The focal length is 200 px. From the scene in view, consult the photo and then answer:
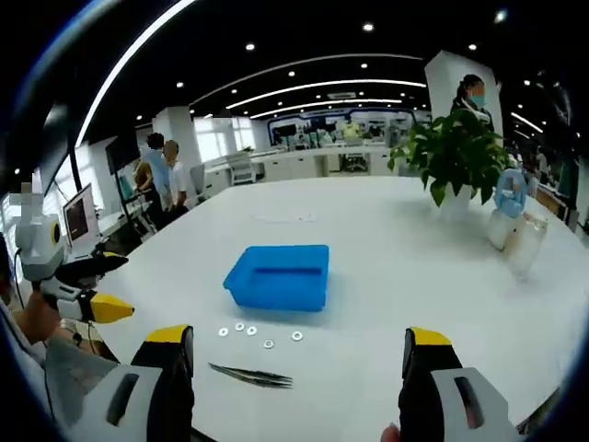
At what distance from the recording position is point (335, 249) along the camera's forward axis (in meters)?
0.442

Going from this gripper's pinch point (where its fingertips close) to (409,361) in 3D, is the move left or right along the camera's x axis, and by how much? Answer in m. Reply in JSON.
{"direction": "right", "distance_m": 0.048}

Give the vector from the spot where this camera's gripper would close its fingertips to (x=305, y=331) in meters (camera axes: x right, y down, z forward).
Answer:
(0.008, 0.082, 0.138)

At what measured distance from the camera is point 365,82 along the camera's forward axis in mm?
3250

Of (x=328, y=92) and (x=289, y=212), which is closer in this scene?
(x=289, y=212)

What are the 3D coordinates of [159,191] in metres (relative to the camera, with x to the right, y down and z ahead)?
(-1.674, -0.512, 1.908)

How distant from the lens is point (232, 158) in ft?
8.907

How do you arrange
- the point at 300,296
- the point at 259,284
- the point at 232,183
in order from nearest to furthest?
the point at 300,296 < the point at 259,284 < the point at 232,183

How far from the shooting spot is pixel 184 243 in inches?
23.06

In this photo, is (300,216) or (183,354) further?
(300,216)

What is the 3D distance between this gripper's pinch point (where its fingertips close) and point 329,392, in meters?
0.140

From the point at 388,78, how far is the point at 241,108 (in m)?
3.940

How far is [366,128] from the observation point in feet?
14.235

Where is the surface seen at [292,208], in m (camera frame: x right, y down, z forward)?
(-0.018, -0.092, 0.703)

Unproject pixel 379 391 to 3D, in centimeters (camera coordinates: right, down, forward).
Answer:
(9.8, 18.7, 15.8)

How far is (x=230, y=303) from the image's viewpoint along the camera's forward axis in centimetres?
33.2

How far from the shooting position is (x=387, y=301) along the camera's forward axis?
283 mm

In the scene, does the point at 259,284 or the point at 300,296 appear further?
the point at 259,284

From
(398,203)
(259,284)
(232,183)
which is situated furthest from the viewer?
(232,183)

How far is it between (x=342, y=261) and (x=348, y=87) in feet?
16.741

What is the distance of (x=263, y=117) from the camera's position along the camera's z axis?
493.7 cm

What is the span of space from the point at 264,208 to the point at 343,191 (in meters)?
0.343

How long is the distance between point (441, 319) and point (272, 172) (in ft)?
8.986

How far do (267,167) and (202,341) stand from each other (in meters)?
2.696

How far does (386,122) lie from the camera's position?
13.660 feet

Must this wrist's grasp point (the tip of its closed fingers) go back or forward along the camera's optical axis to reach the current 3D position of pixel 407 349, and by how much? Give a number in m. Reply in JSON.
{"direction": "back", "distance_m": 0.050}

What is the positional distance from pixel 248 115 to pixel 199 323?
5903 mm
